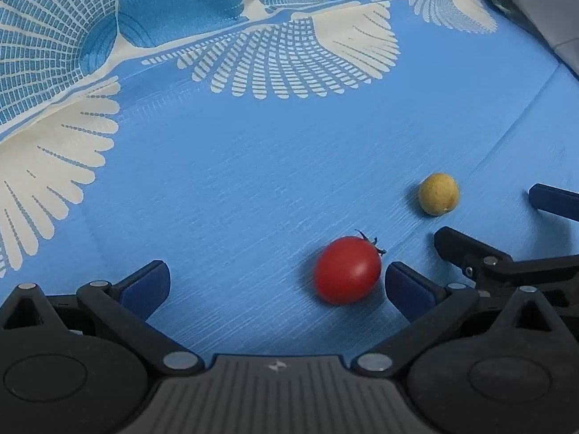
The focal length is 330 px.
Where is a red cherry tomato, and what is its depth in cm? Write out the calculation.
Location: (347, 270)
Edge pixels: (317, 257), (379, 280)
Size in the image = √((379 - 317)² + (280 - 257)²) = 66 px
True size ≈ 3.1 cm
Distance = focal length · true size / size in the image = 330 · 3.1 / 66 = 15.5 cm
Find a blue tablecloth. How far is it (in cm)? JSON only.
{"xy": [244, 177], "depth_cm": 19.5}
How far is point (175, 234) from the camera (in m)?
0.168
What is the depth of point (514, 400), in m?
0.039
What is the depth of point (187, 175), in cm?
19.2
